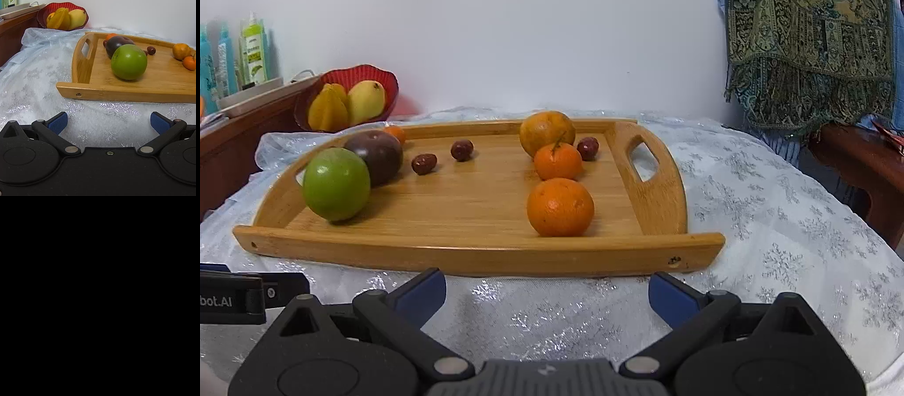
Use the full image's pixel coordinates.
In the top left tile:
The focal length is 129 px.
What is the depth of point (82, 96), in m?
0.178
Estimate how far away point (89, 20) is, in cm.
61.1
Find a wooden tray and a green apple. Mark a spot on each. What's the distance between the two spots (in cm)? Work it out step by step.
Wooden tray: at (162, 94), depth ≈ 17.6 cm
Green apple: at (129, 61), depth ≈ 18.8 cm
Gap in the image plane ≈ 6.8 cm
Depth gap = 18.8 - 17.6 = 1.2 cm
Total distance = √(gap in the image plane² + depth gap²) = √(6.8² + 1.2²) = 6.9 cm
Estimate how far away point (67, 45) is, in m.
0.326
